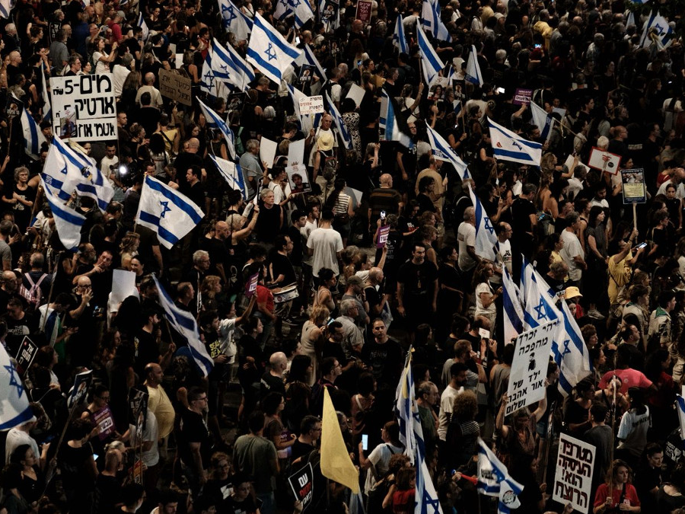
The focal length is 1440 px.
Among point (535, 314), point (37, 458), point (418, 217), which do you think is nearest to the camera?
point (37, 458)

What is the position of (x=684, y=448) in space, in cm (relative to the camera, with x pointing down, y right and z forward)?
(184, 328, 1382)

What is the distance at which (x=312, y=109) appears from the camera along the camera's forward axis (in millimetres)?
23636

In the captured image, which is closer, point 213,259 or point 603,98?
point 213,259

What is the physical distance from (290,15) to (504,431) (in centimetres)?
1673

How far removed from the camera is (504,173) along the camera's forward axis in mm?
21842

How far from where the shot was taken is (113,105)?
21320 mm

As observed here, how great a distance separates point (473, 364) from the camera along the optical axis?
627 inches

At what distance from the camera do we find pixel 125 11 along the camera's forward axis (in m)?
29.3

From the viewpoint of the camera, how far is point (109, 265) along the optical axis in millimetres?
17704

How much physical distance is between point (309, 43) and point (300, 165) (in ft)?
24.9

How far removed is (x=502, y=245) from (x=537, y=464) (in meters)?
5.01

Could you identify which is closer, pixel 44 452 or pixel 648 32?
pixel 44 452

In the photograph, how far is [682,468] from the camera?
14.1m

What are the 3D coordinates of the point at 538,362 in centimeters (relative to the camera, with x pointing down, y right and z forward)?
(110, 203, 1493)

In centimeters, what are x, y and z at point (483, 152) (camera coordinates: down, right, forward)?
(-173, 234, 2386)

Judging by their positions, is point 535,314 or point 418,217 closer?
point 535,314

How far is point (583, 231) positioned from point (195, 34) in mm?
10181

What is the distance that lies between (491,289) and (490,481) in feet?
16.2

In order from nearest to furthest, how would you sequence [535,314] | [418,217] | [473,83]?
[535,314], [418,217], [473,83]

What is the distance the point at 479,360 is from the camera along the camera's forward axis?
16.3m

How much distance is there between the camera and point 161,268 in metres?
19.2

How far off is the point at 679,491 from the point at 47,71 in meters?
15.2
